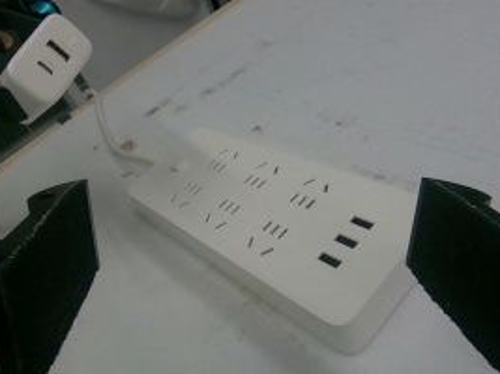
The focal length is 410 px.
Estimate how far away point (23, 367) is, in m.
0.067
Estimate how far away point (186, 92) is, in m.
0.483
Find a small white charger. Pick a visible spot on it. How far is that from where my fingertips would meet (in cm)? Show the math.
Where the fingertips would meet: at (252, 247), depth ≈ 11.2 cm
Small white charger: at (45, 64), depth ≈ 20.7 cm
Forward = object depth − fingertip depth = 20.7 − 11.2 = 9.5 cm
Right of the fingertips ≈ -9.8 cm
Down from the fingertips ≈ -8.8 cm
Straight-line distance = √(forward² + right² + down²) = √(9.5² + (-9.8)² + (-8.8)²) = 16.2 cm
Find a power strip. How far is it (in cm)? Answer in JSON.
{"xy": [291, 221], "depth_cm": 23.6}
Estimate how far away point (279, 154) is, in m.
0.282
